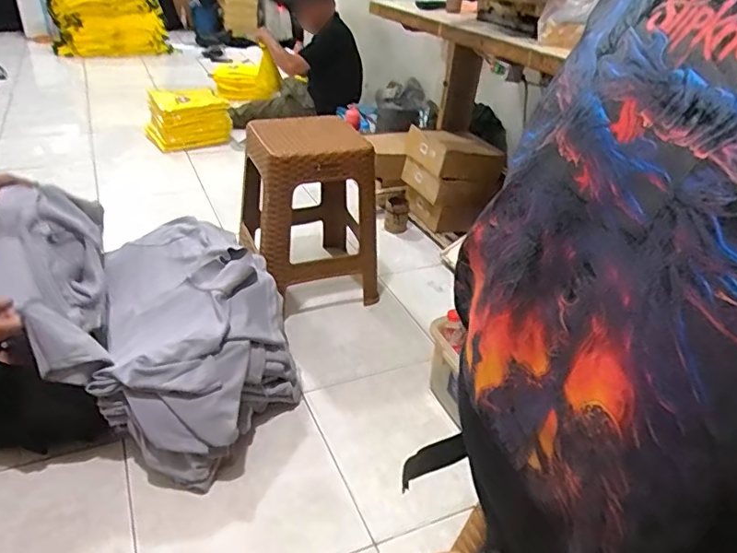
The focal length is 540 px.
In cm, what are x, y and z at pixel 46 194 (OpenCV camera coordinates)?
(-84.6, -21.6, 136.6)

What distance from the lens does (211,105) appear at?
8.766ft

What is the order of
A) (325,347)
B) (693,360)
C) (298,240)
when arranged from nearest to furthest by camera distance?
(693,360) → (325,347) → (298,240)

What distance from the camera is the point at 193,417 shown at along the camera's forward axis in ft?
3.258

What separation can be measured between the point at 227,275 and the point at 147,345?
0.794 ft

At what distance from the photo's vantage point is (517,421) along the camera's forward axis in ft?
1.027

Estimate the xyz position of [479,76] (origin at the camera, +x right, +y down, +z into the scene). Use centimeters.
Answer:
(39.9, -72.4, 197.4)

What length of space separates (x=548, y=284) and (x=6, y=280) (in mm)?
1271

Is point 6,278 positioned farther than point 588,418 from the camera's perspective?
Yes

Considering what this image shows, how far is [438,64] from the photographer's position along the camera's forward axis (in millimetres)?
2543

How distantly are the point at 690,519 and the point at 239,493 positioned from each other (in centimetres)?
97.8

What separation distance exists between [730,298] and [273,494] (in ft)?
3.267

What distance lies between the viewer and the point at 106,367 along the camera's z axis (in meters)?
0.998

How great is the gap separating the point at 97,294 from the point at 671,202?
49.13 inches

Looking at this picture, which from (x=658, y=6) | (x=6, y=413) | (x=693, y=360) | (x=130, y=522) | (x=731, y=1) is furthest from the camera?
(x=6, y=413)

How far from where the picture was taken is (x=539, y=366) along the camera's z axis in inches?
11.37

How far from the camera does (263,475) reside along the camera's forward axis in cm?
107.9

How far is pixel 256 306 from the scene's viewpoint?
3.725 ft

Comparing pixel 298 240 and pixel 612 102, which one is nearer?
pixel 612 102

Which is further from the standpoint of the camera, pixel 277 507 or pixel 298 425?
pixel 298 425

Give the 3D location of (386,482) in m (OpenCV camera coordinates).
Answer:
(0.035, 0.424, 1.109)

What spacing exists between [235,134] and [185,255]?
160.8 cm

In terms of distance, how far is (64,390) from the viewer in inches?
43.17
